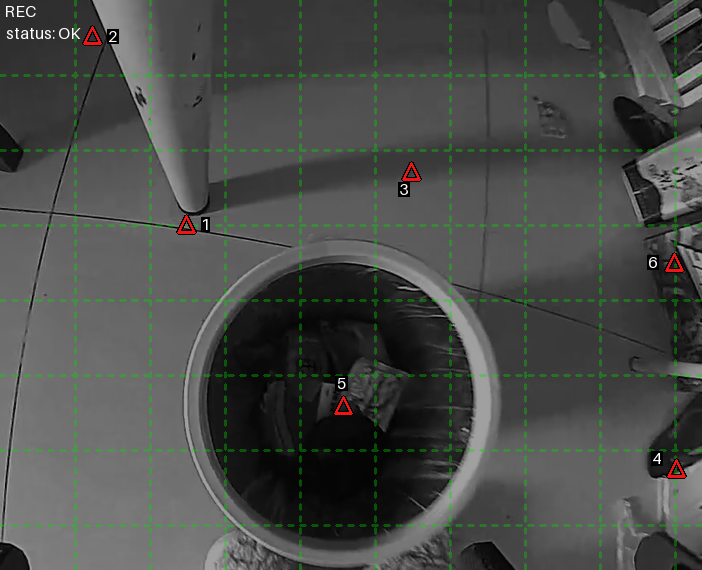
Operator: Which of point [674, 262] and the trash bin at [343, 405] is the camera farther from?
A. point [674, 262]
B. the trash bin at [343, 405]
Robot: A
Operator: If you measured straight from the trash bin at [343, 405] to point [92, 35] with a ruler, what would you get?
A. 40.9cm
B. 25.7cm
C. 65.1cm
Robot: C
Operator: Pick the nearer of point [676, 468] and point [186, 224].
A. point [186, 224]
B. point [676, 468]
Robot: A
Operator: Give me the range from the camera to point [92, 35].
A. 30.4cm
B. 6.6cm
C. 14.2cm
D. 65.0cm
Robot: D
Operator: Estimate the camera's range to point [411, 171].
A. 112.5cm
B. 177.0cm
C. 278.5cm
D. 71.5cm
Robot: D
